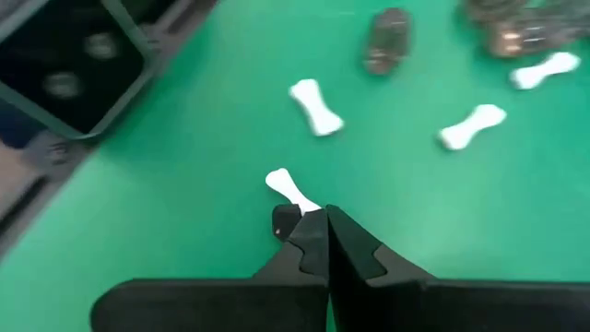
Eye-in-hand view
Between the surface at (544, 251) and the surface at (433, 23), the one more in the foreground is the surface at (544, 251).
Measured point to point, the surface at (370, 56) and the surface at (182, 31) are 8.4 centimeters apart.
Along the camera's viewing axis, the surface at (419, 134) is 12.4 centimeters out.
